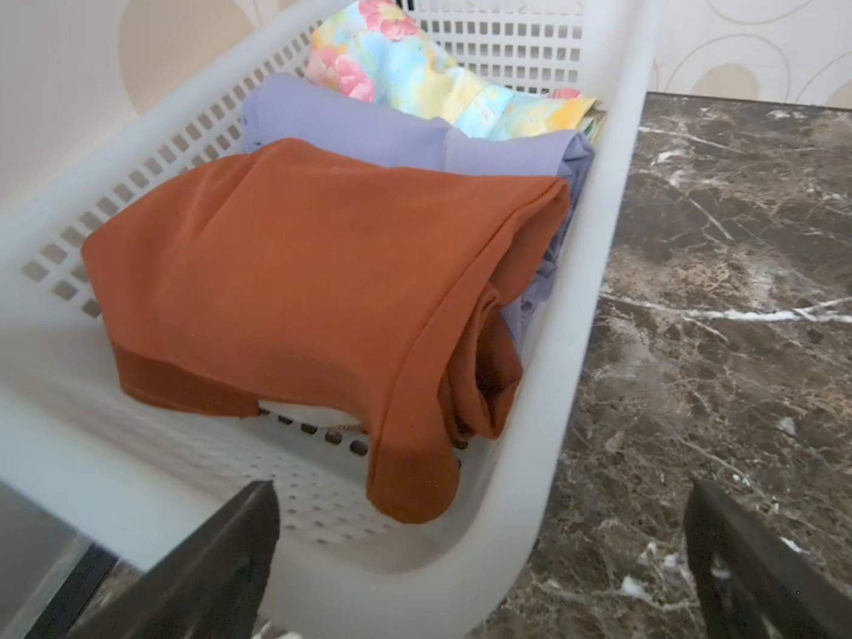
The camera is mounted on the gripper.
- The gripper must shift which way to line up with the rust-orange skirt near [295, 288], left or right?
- Left
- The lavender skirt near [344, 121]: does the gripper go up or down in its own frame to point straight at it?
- Up
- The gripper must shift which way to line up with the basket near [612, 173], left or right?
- Right
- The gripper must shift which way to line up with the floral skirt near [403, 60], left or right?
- Left
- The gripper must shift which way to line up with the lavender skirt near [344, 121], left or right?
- Left
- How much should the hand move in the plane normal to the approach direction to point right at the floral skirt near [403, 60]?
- Left: 5.4 cm / up: 8.3 cm
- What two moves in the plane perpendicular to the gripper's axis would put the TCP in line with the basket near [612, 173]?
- Right: 5.0 cm / up: 4.8 cm
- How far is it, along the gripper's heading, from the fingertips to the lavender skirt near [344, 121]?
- 19.3 cm
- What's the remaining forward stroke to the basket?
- 9.5 cm
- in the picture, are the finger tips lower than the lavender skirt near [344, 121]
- Yes
